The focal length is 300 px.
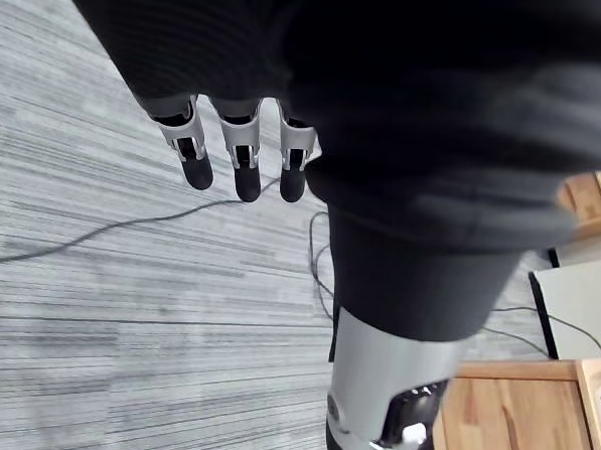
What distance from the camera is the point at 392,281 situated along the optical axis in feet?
0.20

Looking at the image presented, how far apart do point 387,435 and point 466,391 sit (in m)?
0.99

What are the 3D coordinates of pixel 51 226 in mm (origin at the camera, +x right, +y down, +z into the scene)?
(-415, 2, 514)

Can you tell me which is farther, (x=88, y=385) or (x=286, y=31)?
(x=88, y=385)

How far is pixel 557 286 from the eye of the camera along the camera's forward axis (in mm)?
1945

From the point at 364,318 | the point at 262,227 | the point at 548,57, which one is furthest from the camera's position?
the point at 262,227

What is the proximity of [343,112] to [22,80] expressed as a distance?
0.76 metres

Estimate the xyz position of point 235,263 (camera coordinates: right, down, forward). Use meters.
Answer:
(-0.152, 0.089, 0.700)

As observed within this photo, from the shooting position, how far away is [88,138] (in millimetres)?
594

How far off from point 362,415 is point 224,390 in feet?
2.04

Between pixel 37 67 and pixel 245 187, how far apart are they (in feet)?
2.17

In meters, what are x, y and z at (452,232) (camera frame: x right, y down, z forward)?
(0.027, 0.001, 0.053)

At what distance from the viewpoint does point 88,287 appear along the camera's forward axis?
51.7 cm

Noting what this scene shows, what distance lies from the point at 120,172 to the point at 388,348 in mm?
675

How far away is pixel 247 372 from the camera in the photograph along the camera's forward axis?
2.094 feet

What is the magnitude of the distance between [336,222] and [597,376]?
932mm

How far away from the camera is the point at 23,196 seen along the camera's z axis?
0.51 m

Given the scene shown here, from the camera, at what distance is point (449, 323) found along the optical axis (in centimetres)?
6.1

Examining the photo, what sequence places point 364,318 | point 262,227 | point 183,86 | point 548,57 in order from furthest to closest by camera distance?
point 262,227, point 183,86, point 364,318, point 548,57

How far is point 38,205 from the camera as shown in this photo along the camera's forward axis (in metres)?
0.51

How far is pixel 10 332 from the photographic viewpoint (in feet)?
1.45

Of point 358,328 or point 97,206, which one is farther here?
point 97,206

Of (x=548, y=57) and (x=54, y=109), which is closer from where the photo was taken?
(x=548, y=57)
